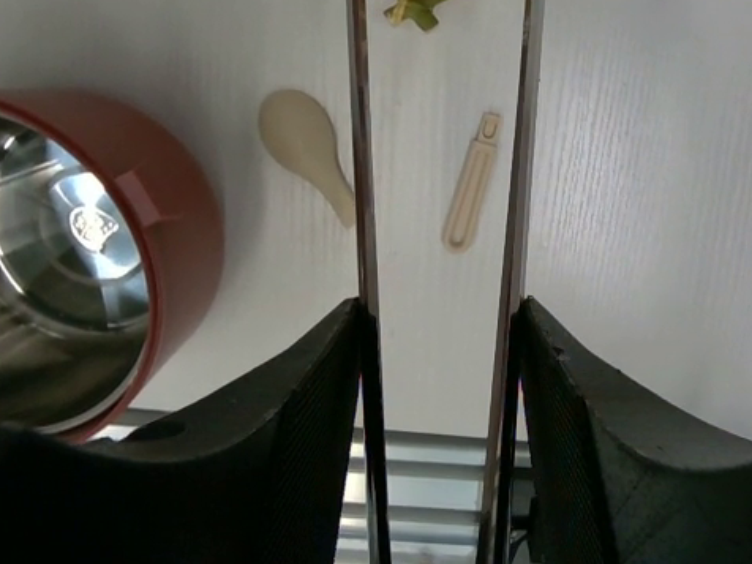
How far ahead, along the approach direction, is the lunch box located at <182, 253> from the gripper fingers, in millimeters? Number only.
68
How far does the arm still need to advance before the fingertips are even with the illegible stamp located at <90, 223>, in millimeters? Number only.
121
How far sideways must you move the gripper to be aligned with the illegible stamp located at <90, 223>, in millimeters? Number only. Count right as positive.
-181
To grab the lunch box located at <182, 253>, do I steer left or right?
left
